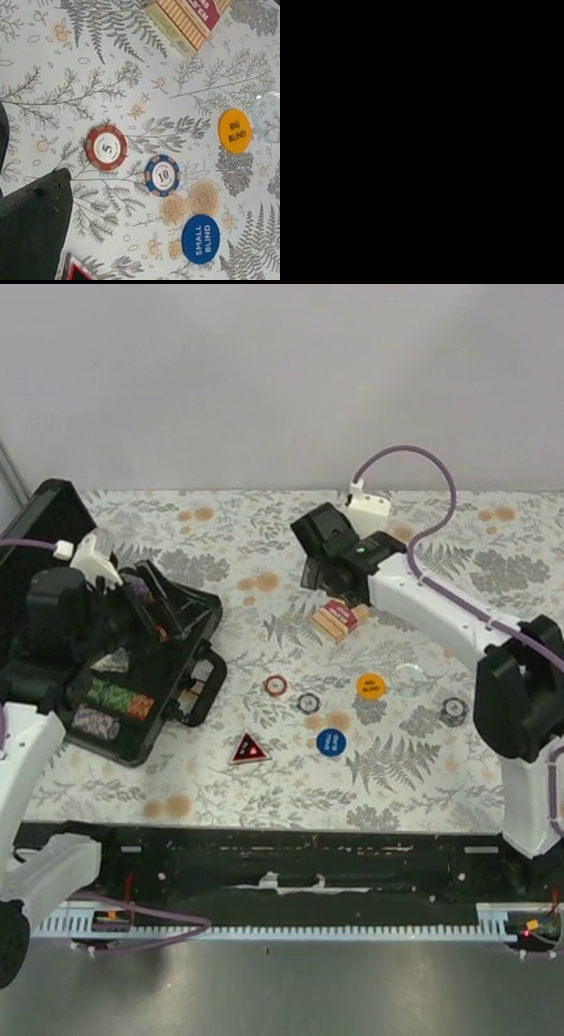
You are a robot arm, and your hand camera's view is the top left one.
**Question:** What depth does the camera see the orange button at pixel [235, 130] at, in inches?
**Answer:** Close to 20.0 inches.

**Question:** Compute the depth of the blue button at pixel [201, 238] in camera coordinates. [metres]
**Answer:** Roughly 0.456 metres.

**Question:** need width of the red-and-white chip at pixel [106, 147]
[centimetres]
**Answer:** That'd be about 3.7 centimetres.

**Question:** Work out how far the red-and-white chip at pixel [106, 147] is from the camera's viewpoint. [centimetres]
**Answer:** I'd say 39.7 centimetres.

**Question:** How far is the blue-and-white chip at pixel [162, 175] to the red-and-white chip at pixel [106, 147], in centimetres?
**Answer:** Just about 6.6 centimetres.

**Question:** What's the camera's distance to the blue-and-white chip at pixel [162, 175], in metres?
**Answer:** Its depth is about 0.435 metres.

